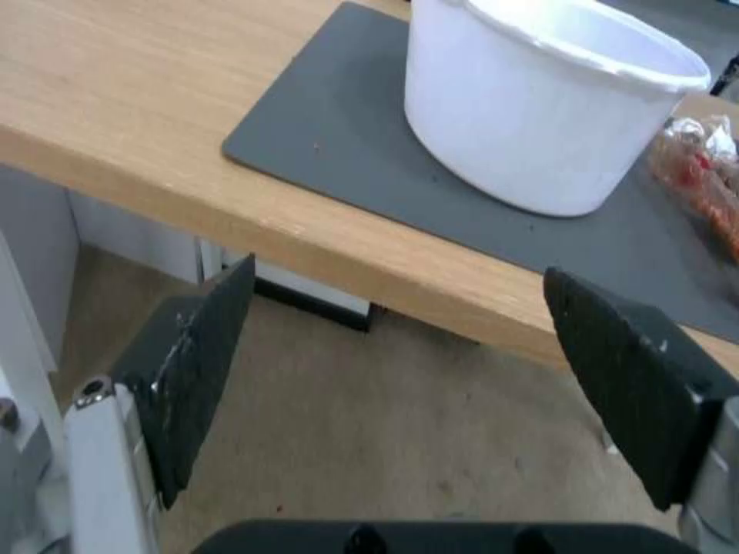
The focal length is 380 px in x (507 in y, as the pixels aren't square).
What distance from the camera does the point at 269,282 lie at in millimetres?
1148

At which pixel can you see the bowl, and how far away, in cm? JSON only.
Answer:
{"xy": [546, 101], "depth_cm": 22.0}

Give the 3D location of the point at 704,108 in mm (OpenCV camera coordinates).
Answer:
(498, -187, 549)

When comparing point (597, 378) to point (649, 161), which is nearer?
point (597, 378)

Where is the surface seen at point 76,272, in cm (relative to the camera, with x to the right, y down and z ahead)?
(-85.0, -1.1, 108.9)

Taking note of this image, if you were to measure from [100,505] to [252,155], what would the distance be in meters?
0.208

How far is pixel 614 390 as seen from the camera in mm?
90

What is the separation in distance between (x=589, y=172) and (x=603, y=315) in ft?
0.625

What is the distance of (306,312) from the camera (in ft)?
3.836

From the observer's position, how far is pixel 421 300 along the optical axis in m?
0.220

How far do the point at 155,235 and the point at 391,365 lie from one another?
75.0cm

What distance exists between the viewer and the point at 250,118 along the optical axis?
272 millimetres

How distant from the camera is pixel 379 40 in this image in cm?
44.3

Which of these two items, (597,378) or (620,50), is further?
(620,50)

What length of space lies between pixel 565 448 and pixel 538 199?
99.6 centimetres

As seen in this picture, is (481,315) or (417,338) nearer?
(481,315)

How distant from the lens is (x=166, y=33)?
1.099ft

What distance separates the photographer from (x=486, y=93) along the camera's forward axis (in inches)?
9.15
